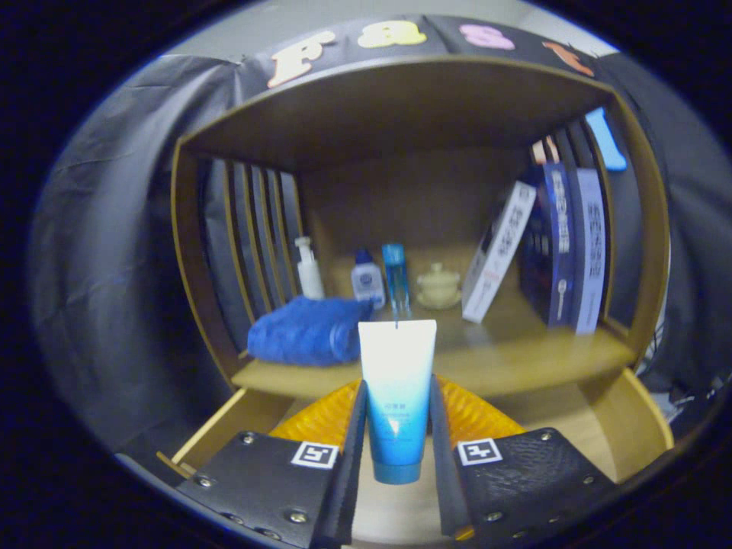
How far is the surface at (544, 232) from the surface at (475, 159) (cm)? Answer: 28.0cm
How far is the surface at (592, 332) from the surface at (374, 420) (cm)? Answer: 31.6cm
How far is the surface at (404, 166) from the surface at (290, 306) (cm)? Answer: 39.0cm
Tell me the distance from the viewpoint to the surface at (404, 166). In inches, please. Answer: 19.0in
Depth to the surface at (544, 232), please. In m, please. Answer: 0.261m
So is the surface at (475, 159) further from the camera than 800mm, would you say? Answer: No
